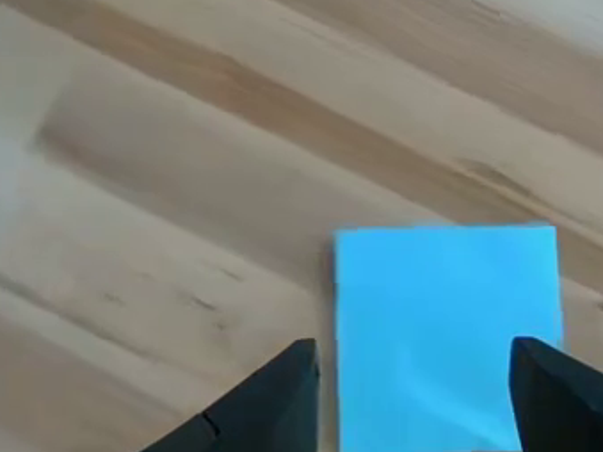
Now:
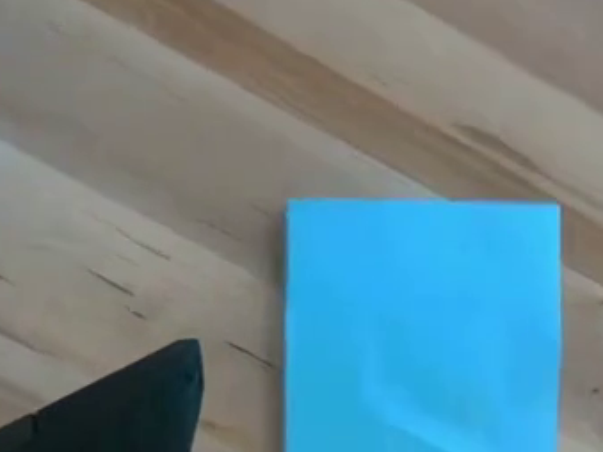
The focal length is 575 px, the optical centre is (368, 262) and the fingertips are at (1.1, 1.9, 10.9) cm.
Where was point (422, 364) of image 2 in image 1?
[447, 359]
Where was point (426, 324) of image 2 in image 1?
[448, 327]
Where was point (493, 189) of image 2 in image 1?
[497, 215]
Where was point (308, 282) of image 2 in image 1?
[355, 295]
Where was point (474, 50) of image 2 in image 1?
[477, 105]
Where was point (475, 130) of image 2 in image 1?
[482, 168]
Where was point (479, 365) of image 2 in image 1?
[494, 359]
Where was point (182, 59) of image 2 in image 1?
[249, 126]
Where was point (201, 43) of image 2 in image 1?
[265, 113]
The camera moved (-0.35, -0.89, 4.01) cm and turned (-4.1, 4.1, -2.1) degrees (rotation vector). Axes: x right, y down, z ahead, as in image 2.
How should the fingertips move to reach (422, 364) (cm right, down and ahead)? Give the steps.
In image 1: (447, 359)
Lens distortion: small
Without the rotation = (447, 359) rotated by (4.1, -4.1, 2.1) degrees = (402, 319)
Parallax in y = 319 − 364 = -45 px
Pixels from centre = 319 − 262 = 57 px
Depth = (focal length × move down − pixels from centre × move ahead) ÷ parallax = (575 × (-0.89) − 57 × 4.01) ÷ (-45) = (-511.75 − 228.57) ÷ (-45) = -740.32 ÷ (-45) = 16.5 cm
Right of the camera = (x − centre x) × depth ÷ focal length = (422 − 368) × 16.5 ÷ 575 = 1.5 cm
Down from the camera = (y − centre y) × depth ÷ focal length = (364 − 262) × 16.5 ÷ 575 = 2.9 cm
From the fingertips = (right, down, depth) − fingertips = (1.5, 2.9, 16.5) − (1.1, 1.9, 10.9) = (0.4, 1.0, 5.6) cm
Between the fingers? no
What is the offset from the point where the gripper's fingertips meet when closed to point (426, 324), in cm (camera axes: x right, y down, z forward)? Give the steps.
In image 1: (448, 327)
Lens distortion: small
Without the rotation = (448, 327) rotated by (4.1, -4.1, 2.1) degrees = (404, 287)
Parallax in y = 287 − 324 = -37 px
Pixels from centre = 287 − 262 = 25 px
Depth = (focal length × move down − pixels from centre × move ahead) ÷ parallax = (575 × (-0.89) − 25 × 4.01) ÷ (-37) = (-511.75 − 100.25) ÷ (-37) = -612 ÷ (-37) = 16.5 cm
Right of the camera = (x − centre x) × depth ÷ focal length = (426 − 368) × 16.5 ÷ 575 = 1.7 cm
Down from the camera = (y − centre y) × depth ÷ focal length = (324 − 262) × 16.5 ÷ 575 = 1.8 cm
From the fingertips = (right, down, depth) − fingertips = (1.7, 1.8, 16.5) − (1.1, 1.9, 10.9) = (0.6, -0.1, 5.6) cm
Between the fingers? no
